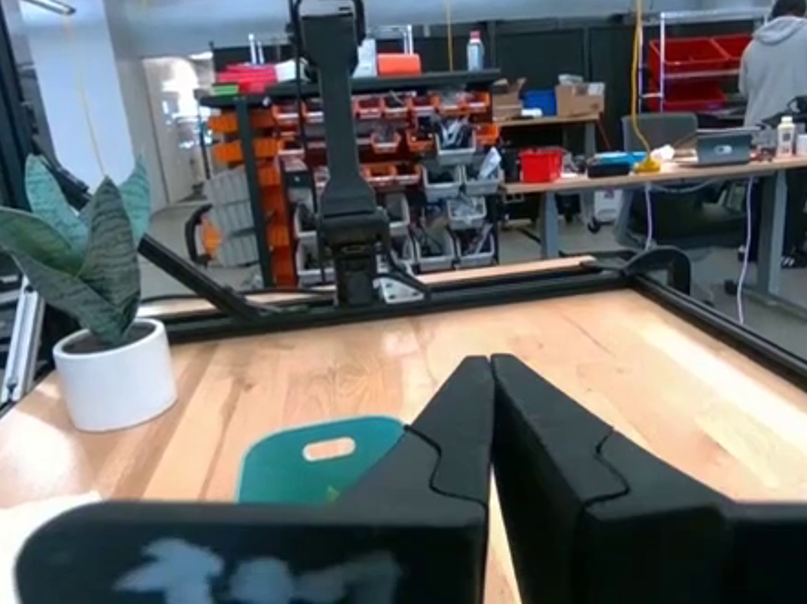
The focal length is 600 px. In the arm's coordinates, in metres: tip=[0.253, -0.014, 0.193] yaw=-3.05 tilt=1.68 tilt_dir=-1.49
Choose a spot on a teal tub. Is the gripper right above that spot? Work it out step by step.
Teal tub: at (321, 458)
Going straight down, the gripper lands: below the picture
Error right in the picture: about -0.099 m
Error up in the picture: about 0.266 m
Picture right, in the arm's axes = (cos(yaw), sin(yaw)) = (cos(-3.05), sin(-3.05)) = (-0.996, -0.091)
Picture up, in the arm's axes = (-sin(yaw), cos(yaw)) = (0.091, -0.996)
Move = error right * picture right + error up * picture up = -0.099 * (-0.996, -0.091) + 0.266 * (0.091, -0.996) = (0.123, -0.256) m
New position = tip + move = (0.253, -0.014) + (0.123, -0.256) = (0.376, -0.270) m
Distance to move = sqrt(0.123^2 + (-0.256)^2) = 0.284 m
Lined up (within 0.02 m)? 0.284 >= 0.02, so no
